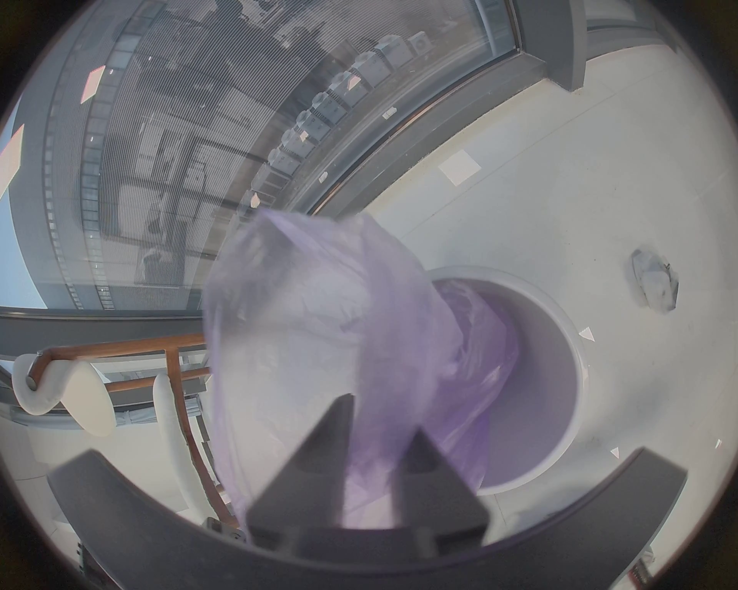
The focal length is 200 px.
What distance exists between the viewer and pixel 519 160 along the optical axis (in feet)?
0.940

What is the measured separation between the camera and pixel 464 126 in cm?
33.5

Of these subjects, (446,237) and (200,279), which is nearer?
(446,237)

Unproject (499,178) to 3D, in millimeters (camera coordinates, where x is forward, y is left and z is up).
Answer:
(313, -261, 233)

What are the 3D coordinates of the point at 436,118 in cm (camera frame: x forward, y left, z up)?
(32.8, -15.0, 38.6)

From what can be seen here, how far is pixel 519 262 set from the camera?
30.2 centimetres

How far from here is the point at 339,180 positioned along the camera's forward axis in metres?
0.468

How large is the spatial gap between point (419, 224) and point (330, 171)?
271mm

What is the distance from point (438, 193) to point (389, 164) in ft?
0.422

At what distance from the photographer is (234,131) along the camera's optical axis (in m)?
0.278

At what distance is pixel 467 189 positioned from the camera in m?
0.349

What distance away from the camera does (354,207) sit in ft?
1.583

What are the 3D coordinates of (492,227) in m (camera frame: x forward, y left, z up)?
(0.327, -0.237, 0.130)

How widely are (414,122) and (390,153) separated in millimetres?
96

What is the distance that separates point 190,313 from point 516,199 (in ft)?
3.641

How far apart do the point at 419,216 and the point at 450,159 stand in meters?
0.151

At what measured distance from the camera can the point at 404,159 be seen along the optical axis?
387 millimetres

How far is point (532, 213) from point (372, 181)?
346mm

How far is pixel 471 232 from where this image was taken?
0.349m

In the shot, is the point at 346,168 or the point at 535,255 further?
the point at 346,168
